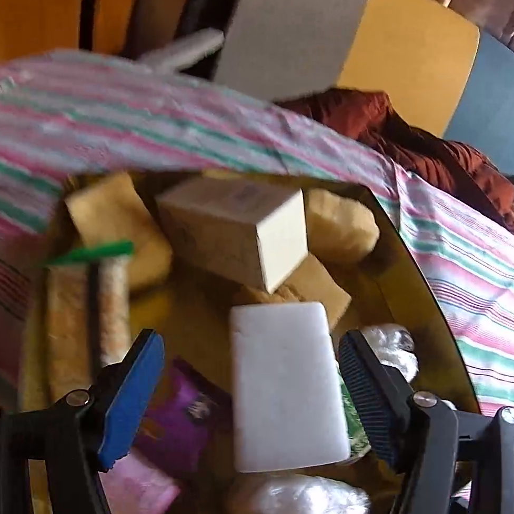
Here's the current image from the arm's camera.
**teleop here, will the beige box at [241, 229] fit between the pads at 0.04m open?
A. Yes
B. No**
B

**In terms of depth, which comes first from the camera: the beige box at [241, 229] or the red cloth at [454, 168]?
A. the red cloth
B. the beige box**
B

**How long would the beige box at [241, 229] be if I held it up to a ruler?
A. 0.158m
B. 0.109m**
B

